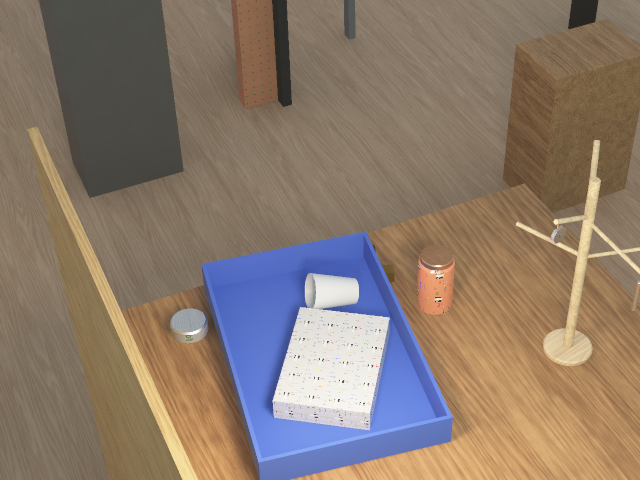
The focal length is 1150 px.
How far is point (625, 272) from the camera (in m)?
3.831
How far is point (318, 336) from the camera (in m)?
2.509
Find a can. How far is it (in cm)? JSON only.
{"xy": [189, 326], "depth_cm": 257.9}
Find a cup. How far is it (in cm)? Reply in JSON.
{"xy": [330, 291], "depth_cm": 256.9}
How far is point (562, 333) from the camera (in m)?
2.562
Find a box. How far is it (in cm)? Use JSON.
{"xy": [332, 368], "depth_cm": 243.7}
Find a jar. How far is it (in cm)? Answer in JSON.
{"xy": [435, 279], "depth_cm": 255.7}
